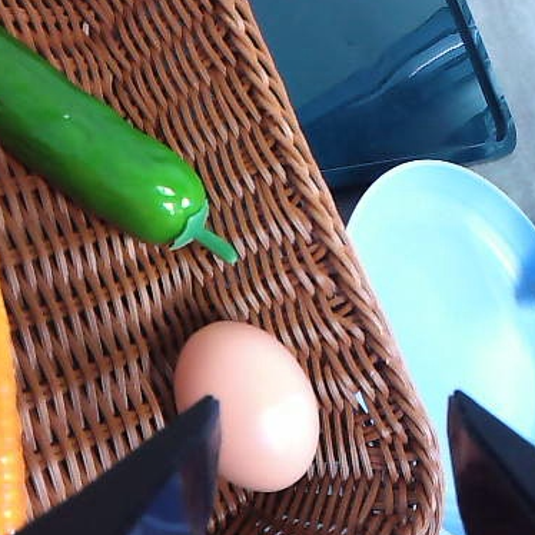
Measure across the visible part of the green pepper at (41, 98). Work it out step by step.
Actual size ≈ 3.0 cm
Endpoints: (3, 144), (63, 73)
Apparent size = √((63 − 3)² + (144 − 73)²) = 93 px
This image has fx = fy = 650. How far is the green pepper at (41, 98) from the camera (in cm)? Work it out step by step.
Depth = focal length × actual size / apparent size = 650 × 3.0 / 93 = 21.0 cm
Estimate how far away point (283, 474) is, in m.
0.211
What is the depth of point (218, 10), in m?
0.240
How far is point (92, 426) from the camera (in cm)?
21.2
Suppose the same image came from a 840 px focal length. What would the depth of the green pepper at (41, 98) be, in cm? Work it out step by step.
Depth = focal length × actual size / apparent size = 840 × 3.0 / 93 = 27.1 cm
